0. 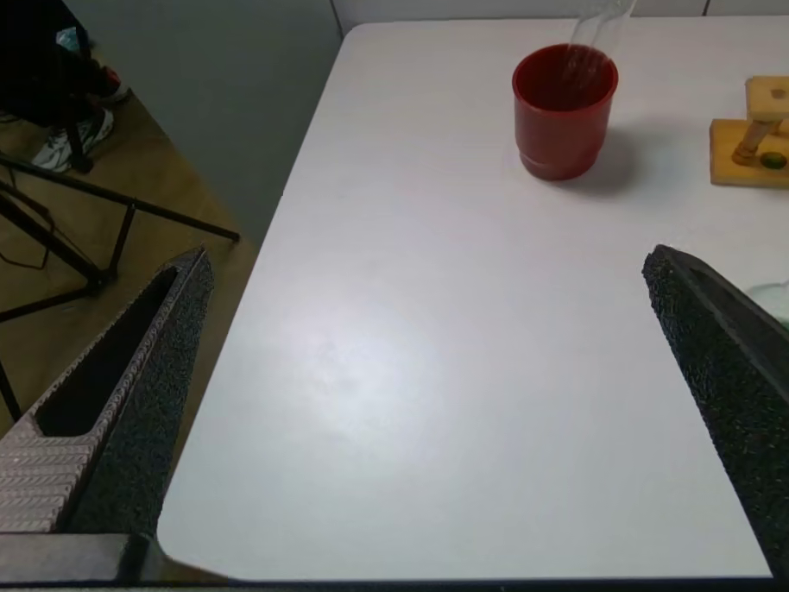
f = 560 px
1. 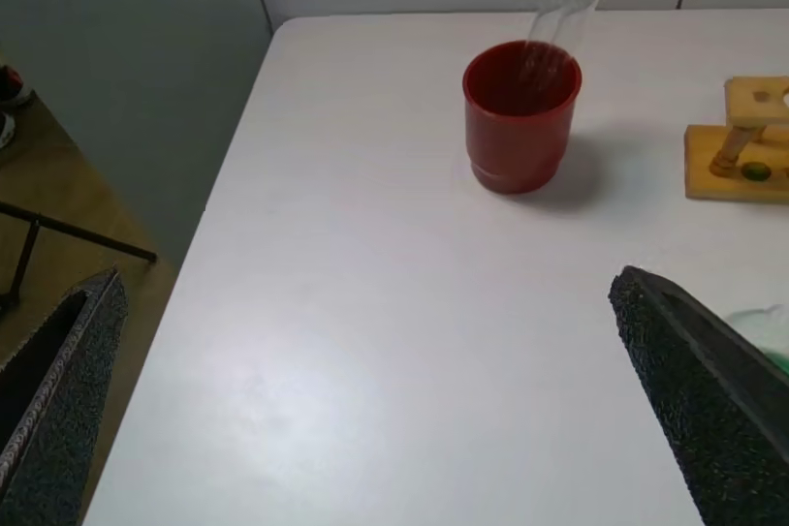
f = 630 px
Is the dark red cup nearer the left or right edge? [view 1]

right

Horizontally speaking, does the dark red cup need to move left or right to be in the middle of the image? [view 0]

left

